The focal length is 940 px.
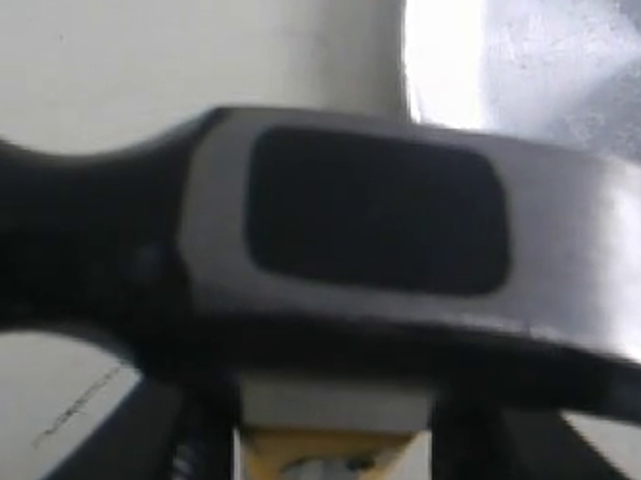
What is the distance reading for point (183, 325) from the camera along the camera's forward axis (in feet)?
0.228

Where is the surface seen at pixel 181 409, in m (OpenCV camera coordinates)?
(-0.013, 0.016, 0.094)

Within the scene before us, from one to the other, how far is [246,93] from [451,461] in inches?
8.88

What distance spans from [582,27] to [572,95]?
2.4cm

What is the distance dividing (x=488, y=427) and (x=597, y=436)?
11.08 inches

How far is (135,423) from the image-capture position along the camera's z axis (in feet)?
0.303

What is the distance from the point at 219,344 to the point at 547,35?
282 mm

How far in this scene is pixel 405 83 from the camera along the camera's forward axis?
307 millimetres

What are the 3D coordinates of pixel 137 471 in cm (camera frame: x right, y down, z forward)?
(-1.6, 2.0, 8.4)

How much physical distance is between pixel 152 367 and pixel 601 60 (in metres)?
0.291

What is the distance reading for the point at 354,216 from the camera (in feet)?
0.234

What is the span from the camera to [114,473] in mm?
84

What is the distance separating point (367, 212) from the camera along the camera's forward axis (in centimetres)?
7.1

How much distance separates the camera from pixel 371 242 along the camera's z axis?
0.070 m

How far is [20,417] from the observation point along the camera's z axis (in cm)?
31.6

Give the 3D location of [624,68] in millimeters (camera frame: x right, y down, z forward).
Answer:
(109, -61, 333)

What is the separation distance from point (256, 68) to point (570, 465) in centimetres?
24.4

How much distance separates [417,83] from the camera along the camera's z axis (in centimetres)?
31.1
